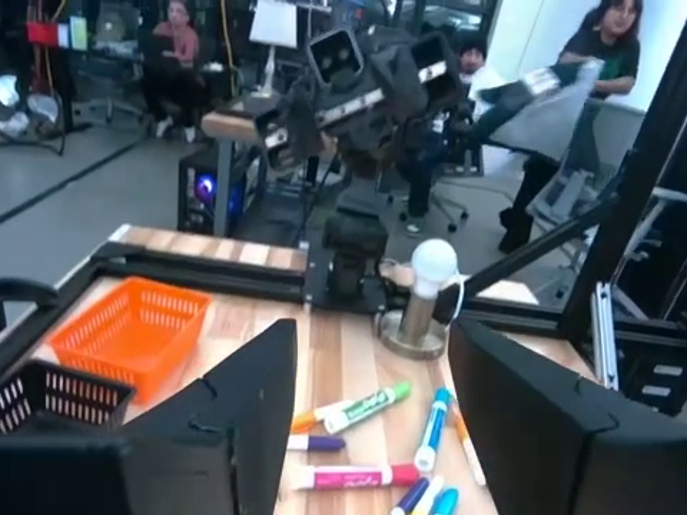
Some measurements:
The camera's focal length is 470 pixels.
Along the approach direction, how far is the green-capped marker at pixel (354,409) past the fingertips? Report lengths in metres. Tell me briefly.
0.311 meters ahead.
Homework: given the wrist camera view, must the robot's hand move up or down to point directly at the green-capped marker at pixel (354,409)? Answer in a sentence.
It has to go down to point at the green-capped marker at pixel (354,409).
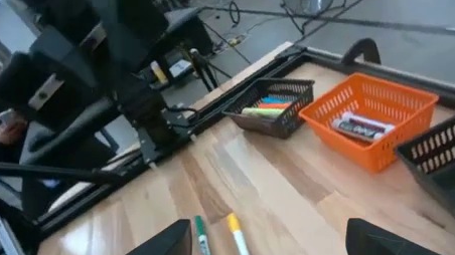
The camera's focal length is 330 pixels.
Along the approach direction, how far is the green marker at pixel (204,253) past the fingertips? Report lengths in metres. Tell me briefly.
0.278 meters ahead.
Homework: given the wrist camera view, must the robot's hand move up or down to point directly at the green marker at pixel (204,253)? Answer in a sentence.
It has to go down to point at the green marker at pixel (204,253).
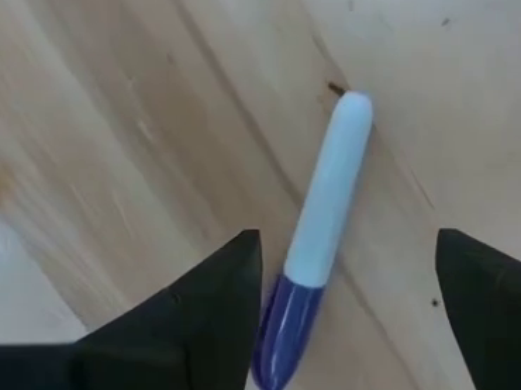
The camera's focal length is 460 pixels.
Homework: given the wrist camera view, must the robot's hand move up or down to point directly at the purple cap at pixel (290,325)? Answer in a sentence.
It has to go down to point at the purple cap at pixel (290,325).
